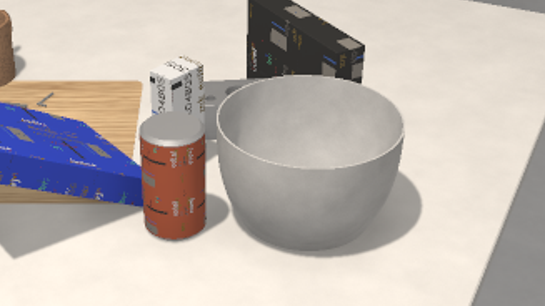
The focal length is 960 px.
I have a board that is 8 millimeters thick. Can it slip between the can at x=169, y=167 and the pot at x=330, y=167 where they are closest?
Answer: Yes.
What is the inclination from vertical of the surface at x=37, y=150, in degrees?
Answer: 60
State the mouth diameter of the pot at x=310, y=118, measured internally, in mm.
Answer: 188
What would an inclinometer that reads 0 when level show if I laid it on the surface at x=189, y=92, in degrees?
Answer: 90
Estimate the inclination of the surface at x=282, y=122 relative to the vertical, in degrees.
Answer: 9
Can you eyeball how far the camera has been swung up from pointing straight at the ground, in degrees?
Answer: 58
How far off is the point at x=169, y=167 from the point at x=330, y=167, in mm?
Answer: 231
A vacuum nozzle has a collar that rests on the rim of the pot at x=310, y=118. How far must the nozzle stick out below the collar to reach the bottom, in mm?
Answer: 113
